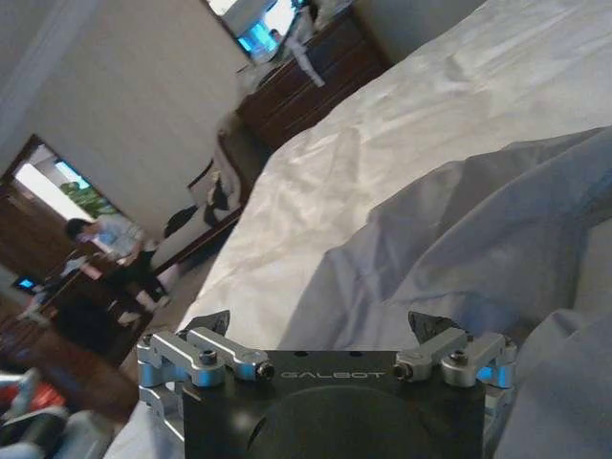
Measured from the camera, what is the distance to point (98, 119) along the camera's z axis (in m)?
3.784

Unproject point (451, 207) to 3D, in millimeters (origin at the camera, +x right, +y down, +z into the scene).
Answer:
(137, -22, 342)

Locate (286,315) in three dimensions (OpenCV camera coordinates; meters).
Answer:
(-0.023, 0.125, 0.564)

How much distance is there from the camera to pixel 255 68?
114.27 inches

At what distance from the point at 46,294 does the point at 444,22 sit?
3.842 metres

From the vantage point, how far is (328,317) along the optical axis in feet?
1.117

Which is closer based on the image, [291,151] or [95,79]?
[291,151]

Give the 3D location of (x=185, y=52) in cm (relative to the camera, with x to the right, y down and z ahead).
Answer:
(-103.2, -159.3, 329.9)

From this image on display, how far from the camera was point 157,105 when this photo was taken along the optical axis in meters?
3.609

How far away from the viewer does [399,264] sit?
0.356 metres

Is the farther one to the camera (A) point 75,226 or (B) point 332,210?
(A) point 75,226

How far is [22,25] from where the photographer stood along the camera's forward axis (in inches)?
122.81

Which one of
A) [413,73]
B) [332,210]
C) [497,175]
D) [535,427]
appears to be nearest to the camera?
[535,427]

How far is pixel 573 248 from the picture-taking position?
29.6cm

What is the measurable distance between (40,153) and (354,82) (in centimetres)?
359.1

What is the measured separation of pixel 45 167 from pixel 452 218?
5.051m

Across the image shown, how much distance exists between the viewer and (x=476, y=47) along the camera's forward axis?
0.902 metres

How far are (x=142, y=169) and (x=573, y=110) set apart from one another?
4155 millimetres

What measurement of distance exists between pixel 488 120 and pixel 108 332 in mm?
3638

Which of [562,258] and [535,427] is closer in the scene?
[535,427]

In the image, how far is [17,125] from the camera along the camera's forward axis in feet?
13.025

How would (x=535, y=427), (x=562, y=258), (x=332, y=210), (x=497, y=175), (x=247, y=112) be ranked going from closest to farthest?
(x=535, y=427) < (x=562, y=258) < (x=497, y=175) < (x=332, y=210) < (x=247, y=112)

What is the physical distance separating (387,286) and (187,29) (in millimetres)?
3518
